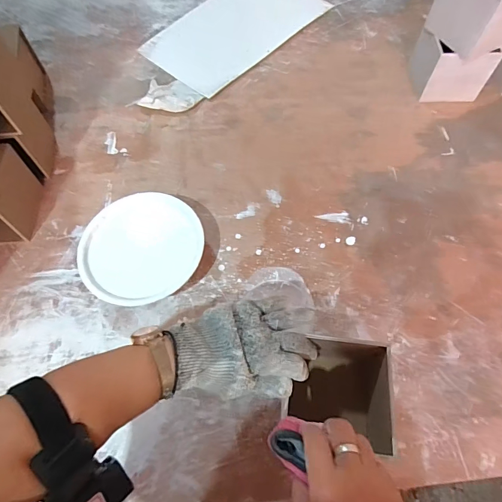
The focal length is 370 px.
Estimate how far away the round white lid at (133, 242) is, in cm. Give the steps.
Endpoints: (77, 249), (204, 249)
Actual span ≈ 18.0 cm
Apparent span = 204 - 77 = 127 px
Distance = focal length × actual span / apparent span = 370 × 18.0 / 127 = 52.4 cm
